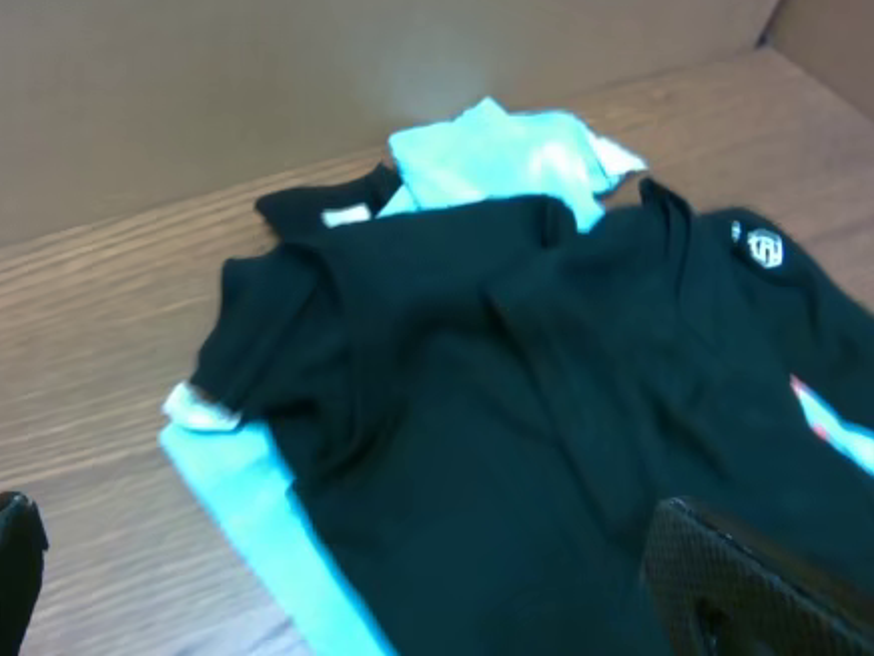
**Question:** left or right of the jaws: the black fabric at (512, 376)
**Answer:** Pretty sure it's right.

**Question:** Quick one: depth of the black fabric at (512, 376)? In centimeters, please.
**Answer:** 28.8cm.

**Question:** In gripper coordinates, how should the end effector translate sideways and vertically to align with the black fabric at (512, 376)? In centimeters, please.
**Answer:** Move 7.4cm to the right and 8.2cm down.

